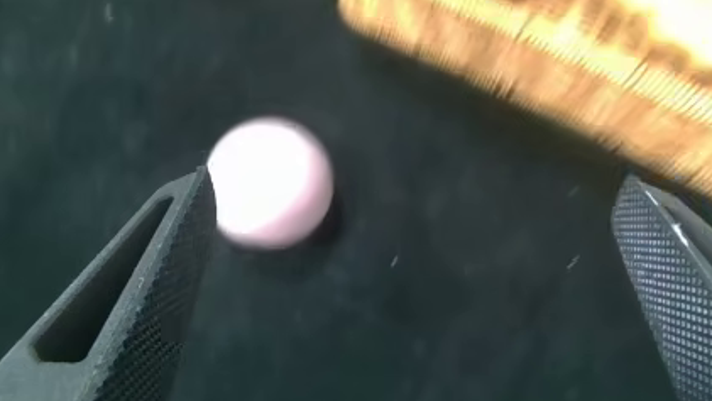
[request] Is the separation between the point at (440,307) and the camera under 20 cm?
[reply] no
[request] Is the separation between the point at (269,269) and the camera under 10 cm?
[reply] no
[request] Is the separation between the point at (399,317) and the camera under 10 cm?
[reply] no
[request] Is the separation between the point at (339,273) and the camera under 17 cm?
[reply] no
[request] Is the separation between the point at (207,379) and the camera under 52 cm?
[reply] yes
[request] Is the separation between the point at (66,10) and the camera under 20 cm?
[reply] no
